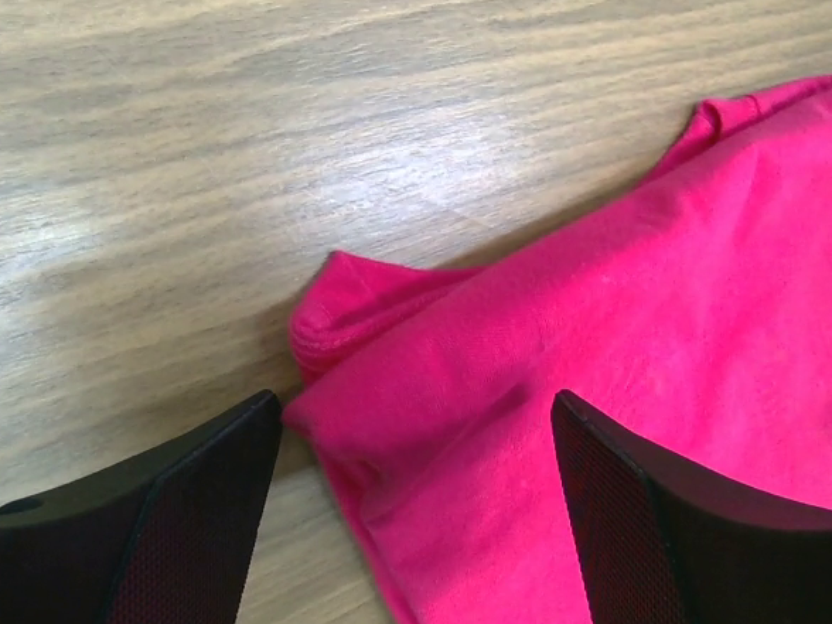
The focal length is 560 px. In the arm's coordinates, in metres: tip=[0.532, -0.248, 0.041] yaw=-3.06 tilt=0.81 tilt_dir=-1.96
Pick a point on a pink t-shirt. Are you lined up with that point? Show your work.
Pink t-shirt: at (709, 307)
Going straight down, the gripper lands at: (411, 402)
Error right in the image: about 0.109 m
Error up in the image: about 0.020 m
Image right, in the arm's axes = (cos(yaw), sin(yaw)) = (cos(-3.06), sin(-3.06)) = (-0.997, -0.082)
Image up, in the arm's axes = (-sin(yaw), cos(yaw)) = (0.082, -0.997)
Move = error right * image right + error up * image up = 0.109 * (-0.997, -0.082) + 0.020 * (0.082, -0.997) = (-0.107, -0.029) m
Goal = tip + move = (0.532, -0.248) + (-0.107, -0.029) = (0.425, -0.277) m
Distance to move = sqrt((-0.107)^2 + (-0.029)^2) = 0.111 m
Lined up (within 0.02 m)? 0.111 >= 0.02, so no
